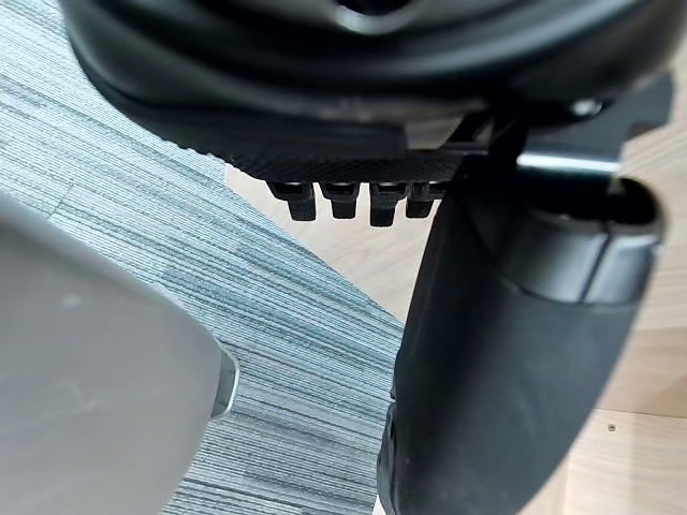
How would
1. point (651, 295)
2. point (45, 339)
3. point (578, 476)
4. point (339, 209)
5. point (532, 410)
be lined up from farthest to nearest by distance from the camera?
point (578, 476) → point (651, 295) → point (339, 209) → point (45, 339) → point (532, 410)

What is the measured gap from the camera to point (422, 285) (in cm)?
6.3

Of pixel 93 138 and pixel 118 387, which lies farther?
pixel 93 138

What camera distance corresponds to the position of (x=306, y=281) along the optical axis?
1.817 ft

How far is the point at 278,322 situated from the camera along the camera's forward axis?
20.40 inches

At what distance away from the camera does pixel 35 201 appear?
1.376 ft

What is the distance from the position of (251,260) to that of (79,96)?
348 mm

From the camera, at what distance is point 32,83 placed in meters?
0.44

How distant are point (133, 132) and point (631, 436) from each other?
83.3 cm

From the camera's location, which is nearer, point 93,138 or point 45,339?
point 45,339

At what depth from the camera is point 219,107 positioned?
1.91 inches

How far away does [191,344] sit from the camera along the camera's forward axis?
0.449 ft

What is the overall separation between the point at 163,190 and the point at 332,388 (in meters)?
0.41

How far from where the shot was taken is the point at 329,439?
0.51m

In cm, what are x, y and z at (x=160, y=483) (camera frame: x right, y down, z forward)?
(-8.1, 8.7, 13.0)

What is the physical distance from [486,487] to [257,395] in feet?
1.56

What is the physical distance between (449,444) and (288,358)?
1.575 ft

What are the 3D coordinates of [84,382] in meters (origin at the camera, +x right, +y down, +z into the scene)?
(-0.086, 0.035, 0.099)

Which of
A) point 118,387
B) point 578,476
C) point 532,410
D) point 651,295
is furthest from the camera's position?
point 578,476

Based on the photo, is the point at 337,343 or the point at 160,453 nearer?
the point at 160,453

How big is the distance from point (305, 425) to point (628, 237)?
0.53 metres

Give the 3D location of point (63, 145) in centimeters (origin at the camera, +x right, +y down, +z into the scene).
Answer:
(-41.9, -18.2, 44.8)

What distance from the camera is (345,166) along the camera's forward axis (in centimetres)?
7.6
